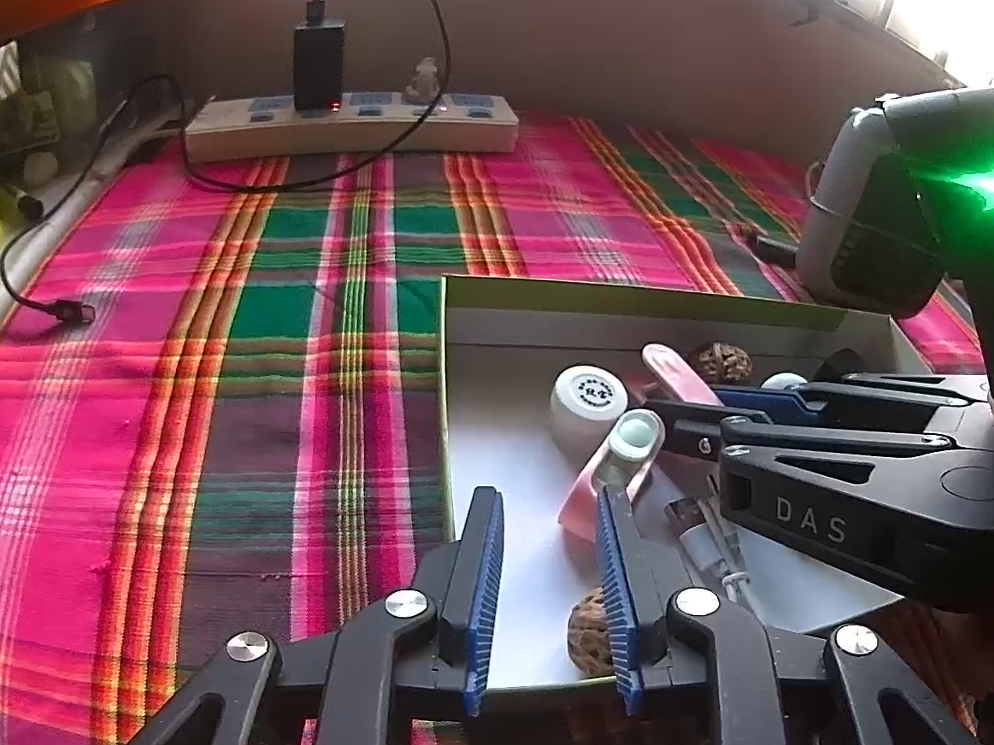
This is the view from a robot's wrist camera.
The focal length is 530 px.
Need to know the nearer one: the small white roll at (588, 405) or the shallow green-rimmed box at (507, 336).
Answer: The small white roll, by the look of it.
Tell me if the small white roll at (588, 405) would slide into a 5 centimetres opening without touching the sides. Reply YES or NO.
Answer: YES.
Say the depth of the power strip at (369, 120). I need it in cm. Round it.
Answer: It's about 33 centimetres away.
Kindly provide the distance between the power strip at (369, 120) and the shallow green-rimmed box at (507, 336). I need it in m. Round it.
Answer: About 0.23 metres apart.
